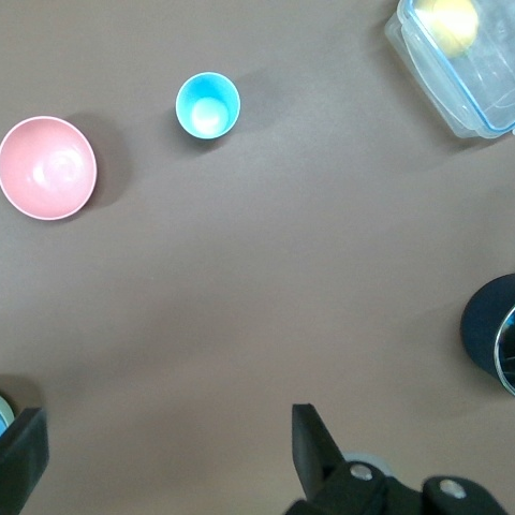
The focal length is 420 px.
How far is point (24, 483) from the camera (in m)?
0.129
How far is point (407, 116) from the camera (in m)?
0.554
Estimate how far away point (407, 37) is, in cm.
49.3
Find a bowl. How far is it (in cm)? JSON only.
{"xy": [44, 160], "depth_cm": 58.2}
